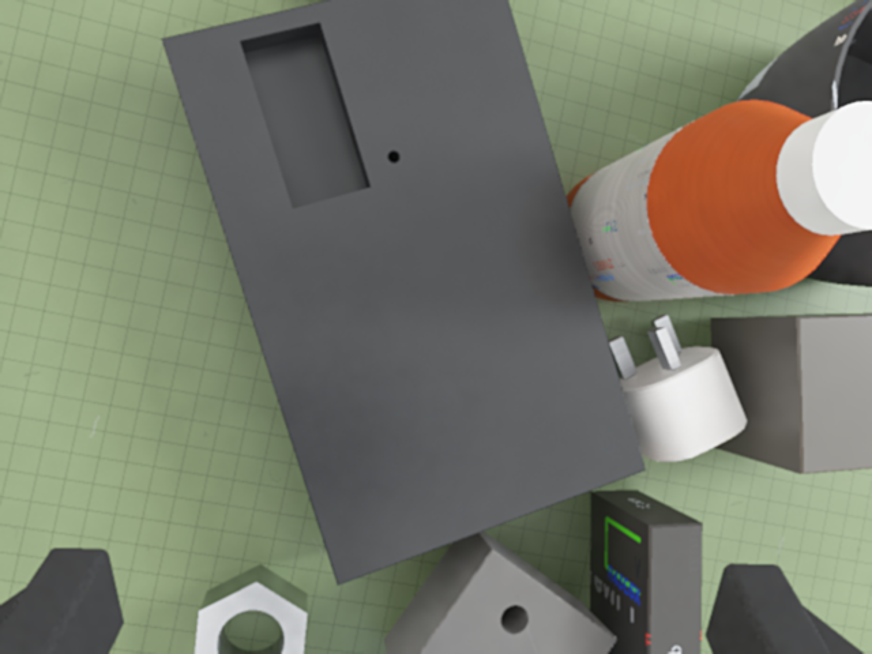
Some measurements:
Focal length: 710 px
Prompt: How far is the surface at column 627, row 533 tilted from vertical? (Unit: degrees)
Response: 0

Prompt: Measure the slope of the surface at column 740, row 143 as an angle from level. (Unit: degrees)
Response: 61

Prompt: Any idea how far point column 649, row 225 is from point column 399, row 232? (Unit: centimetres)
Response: 8.4

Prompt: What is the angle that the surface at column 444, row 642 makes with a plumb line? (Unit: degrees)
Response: 90

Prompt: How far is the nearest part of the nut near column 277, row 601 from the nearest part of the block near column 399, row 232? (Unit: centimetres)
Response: 2.0

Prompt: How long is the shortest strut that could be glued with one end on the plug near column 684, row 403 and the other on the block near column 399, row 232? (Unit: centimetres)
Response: 0.7

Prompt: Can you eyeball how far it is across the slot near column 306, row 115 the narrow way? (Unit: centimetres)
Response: 2.8

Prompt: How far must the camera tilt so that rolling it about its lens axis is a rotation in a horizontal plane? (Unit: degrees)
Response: 10

